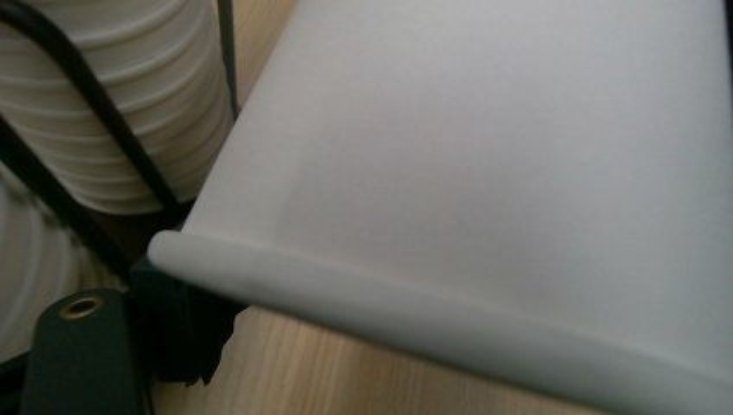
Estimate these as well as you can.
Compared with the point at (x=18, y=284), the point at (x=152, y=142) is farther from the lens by 5cm.
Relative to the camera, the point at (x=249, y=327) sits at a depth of 18cm.
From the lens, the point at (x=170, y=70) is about 13cm away.
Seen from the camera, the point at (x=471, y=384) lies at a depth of 18cm.
